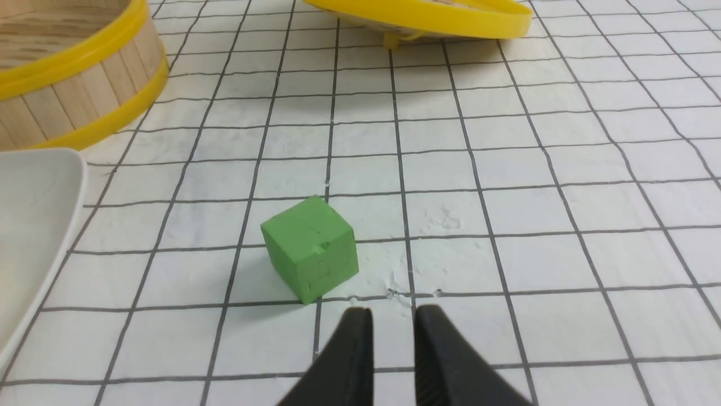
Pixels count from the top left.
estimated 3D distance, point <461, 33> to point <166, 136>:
0.23 m
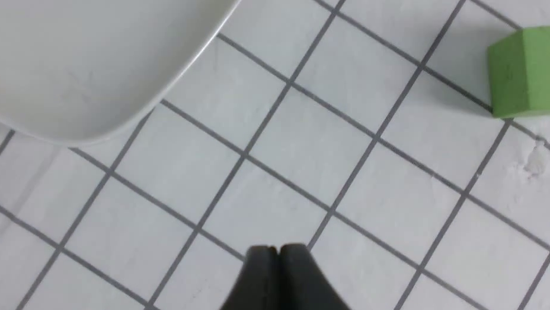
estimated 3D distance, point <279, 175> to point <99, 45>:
0.10 m
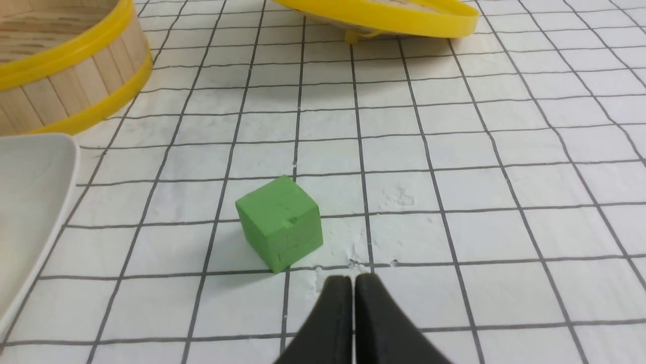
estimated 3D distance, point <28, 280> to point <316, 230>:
0.15 m
